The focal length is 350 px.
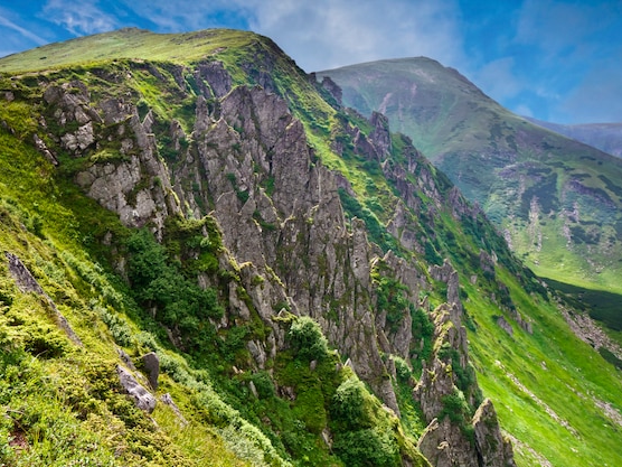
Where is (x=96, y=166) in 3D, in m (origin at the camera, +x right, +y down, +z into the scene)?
(-25.79, -8.08, 43.68)

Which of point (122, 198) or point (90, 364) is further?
point (122, 198)

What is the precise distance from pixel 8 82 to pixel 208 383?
4876 cm

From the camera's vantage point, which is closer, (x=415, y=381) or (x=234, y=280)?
(x=234, y=280)

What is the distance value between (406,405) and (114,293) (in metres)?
55.3

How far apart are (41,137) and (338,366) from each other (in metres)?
45.9

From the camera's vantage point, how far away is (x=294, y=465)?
3180 centimetres

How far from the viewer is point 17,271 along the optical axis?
2107 centimetres

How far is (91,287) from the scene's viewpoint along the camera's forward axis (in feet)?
103

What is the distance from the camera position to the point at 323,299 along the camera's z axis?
73.0 meters

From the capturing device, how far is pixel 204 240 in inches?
1747

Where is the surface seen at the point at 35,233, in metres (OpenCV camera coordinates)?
(-24.42, 0.01, 32.35)

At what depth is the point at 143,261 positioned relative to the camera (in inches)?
1527

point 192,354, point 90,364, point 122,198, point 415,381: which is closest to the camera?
point 90,364

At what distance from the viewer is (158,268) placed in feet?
128

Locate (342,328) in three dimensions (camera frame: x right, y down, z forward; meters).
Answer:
(6.30, 18.70, 69.10)

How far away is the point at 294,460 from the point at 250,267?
74.3 feet

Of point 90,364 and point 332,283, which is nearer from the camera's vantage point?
point 90,364

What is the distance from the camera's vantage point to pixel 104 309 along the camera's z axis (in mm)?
28930

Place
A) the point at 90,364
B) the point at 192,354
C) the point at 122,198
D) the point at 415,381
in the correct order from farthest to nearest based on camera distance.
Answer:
1. the point at 415,381
2. the point at 122,198
3. the point at 192,354
4. the point at 90,364

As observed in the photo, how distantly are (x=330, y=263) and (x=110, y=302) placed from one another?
49687 millimetres

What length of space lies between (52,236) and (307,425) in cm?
3123

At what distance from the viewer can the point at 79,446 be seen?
12.7 m
